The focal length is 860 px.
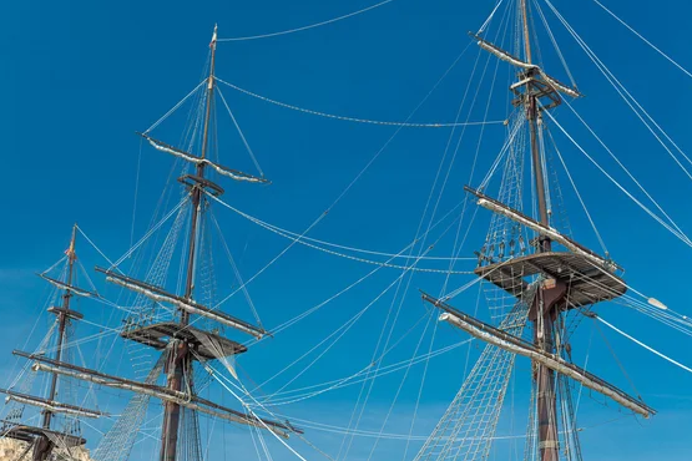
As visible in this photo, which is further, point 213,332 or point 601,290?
point 213,332

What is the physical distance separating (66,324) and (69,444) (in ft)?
33.0

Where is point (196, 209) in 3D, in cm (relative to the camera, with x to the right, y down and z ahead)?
(-950, -131, 5448)

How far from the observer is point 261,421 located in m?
46.2

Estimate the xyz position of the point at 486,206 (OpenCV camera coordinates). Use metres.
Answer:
(5.74, -0.99, 34.95)

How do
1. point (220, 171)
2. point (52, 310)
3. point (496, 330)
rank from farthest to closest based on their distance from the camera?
point (52, 310) > point (220, 171) > point (496, 330)

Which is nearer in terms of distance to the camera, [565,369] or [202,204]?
[565,369]

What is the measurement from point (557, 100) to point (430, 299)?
1393cm

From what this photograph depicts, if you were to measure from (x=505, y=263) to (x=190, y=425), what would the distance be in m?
22.4

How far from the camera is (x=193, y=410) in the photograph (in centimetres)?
4865

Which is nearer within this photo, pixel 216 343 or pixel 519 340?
pixel 519 340

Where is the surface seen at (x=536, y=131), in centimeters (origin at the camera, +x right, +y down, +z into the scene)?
(877, -456, 3948)

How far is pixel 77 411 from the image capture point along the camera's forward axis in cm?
6822

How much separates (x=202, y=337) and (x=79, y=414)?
2550cm

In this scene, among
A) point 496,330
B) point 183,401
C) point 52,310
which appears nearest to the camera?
point 496,330

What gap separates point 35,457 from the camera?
2742 inches

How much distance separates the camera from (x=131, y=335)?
4995 cm

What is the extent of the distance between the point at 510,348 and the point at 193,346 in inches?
902

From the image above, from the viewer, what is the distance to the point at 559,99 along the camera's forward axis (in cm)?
4054

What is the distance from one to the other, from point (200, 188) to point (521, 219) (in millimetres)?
25906

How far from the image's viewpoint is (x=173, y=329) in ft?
161

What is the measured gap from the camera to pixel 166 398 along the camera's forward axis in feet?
155

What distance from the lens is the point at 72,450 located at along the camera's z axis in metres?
76.0
